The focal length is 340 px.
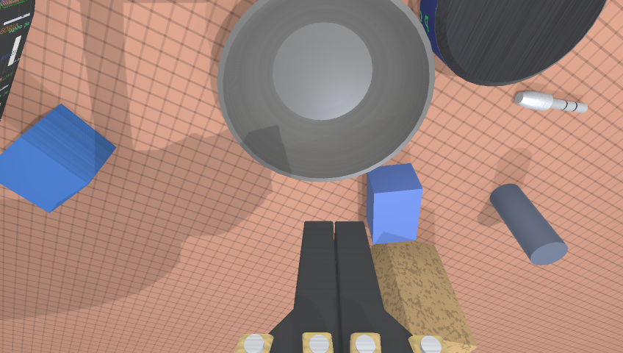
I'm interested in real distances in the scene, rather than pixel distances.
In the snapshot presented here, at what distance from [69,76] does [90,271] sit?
0.203m

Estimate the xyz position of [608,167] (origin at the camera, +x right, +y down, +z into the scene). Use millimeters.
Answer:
(240, -7, 273)

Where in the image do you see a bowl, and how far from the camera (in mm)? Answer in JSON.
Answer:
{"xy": [325, 84], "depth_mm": 217}

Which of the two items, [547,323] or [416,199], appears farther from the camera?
[547,323]

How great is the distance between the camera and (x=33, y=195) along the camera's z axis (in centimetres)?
21.4

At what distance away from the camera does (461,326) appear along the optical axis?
0.259 meters

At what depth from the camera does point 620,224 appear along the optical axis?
0.317m

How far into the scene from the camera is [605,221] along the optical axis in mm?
313

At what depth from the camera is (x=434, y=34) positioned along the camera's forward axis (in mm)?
177

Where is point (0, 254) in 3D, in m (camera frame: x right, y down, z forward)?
(-0.283, 0.071, 0.308)

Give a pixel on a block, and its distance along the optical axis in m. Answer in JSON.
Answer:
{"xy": [393, 203], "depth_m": 0.246}

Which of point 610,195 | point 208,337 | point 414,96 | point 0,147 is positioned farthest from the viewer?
point 208,337

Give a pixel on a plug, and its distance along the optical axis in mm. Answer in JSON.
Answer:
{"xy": [547, 102], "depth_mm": 223}

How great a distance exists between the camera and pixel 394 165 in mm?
262

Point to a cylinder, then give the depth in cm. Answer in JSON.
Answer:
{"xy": [527, 225], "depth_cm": 24.7}

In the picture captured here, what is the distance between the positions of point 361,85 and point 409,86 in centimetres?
3.2

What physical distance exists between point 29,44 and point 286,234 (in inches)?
8.69

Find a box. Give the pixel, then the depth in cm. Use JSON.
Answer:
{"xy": [421, 293], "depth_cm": 26.8}

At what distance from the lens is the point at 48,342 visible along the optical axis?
0.404m

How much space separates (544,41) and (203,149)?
0.217m

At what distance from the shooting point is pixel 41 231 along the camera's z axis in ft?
0.957

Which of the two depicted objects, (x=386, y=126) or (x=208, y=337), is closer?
(x=386, y=126)
